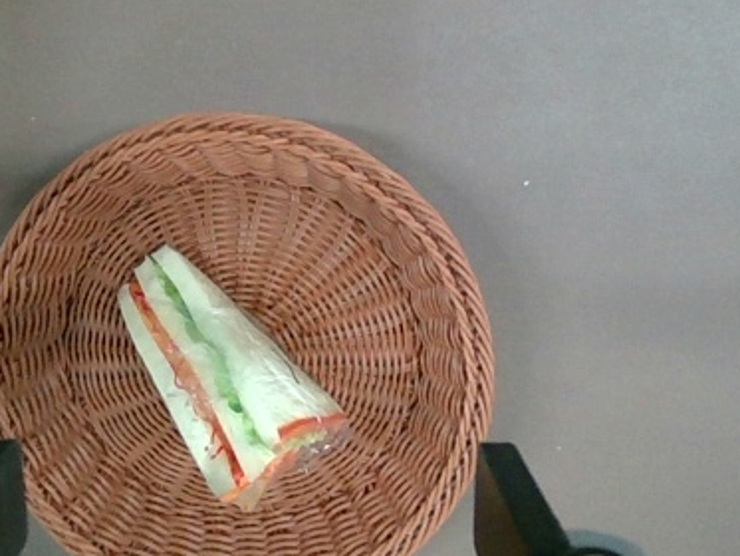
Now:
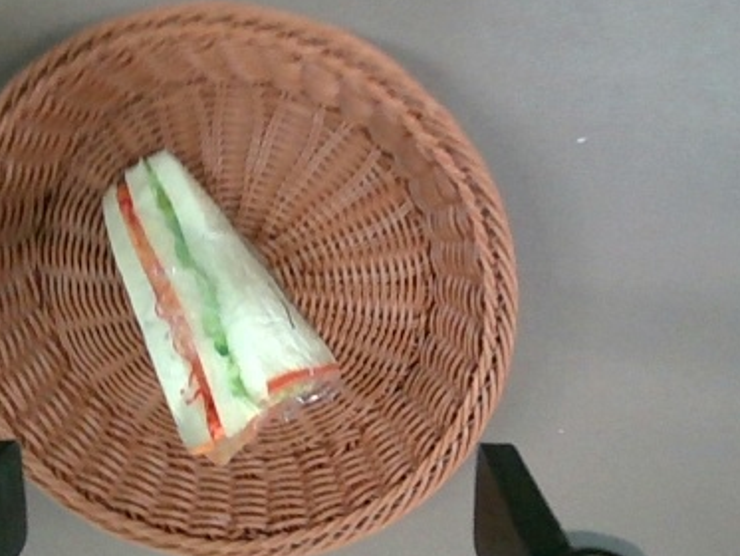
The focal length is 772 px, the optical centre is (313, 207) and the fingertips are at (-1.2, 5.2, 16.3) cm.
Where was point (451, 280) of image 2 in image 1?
[432, 323]
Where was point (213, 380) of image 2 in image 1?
[231, 434]
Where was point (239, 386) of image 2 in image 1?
[254, 436]
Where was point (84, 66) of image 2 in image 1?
[88, 183]
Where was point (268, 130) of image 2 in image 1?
[253, 214]
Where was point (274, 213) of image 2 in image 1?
[269, 286]
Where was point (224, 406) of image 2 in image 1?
[244, 456]
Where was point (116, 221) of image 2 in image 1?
[131, 311]
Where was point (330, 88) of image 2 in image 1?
[300, 171]
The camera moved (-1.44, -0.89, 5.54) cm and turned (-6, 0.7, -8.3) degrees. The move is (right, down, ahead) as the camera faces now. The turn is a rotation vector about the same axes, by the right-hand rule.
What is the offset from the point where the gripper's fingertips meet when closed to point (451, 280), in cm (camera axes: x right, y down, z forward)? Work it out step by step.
In image 1: (432, 323)
Lens distortion: small
Corrected for the turn = (432, 323) rotated by (6, -0.7, 8.3) degrees = (409, 256)
Parallax in x = 409 - 451 = -42 px
Pixels from centre = 409 - 313 = 96 px
Depth = (focal length * move right - pixels from centre * move ahead) / parallax = (772 * (-1.44) - 96 * 5.54) / (-42) = (-1111.68 - 531.84) / (-42) = -1643.52 / (-42) = 39.1 cm
Right of the camera = (x - centre x) * depth / focal length = (451 - 313) * 39.1 / 772 = 7.0 cm
Down from the camera = (y - centre y) * depth / focal length = (280 - 207) * 39.1 / 772 = 3.7 cm
Offset = (right, down, depth) - fingertips = (7.0, 3.7, 39.1) - (-1.2, 5.2, 16.3) = (8.2, -1.5, 22.8) cm
Would the fingertips close on that exact spot? no
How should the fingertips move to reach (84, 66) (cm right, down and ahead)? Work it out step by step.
In image 1: (88, 183)
Lens distortion: small
Corrected for the turn = (88, 183) rotated by (6, -0.7, 8.3) degrees = (87, 68)
Parallax in x = 87 - 84 = 3 px, too small to triangulate
Depth ~ 35.8 cm
Right of the camera = (x - centre x) * depth / focal length = (84 - 313) * 35.8 / 772 = -10.6 cm
Down from the camera = (y - centre y) * depth / focal length = (66 - 207) * 35.8 / 772 = -6.5 cm
Offset = (right, down, depth) - fingertips = (-10.6, -6.5, 35.8) - (-1.2, 5.2, 16.3) = (-9.4, -11.7, 19.5) cm
Would the fingertips close on that exact spot? no
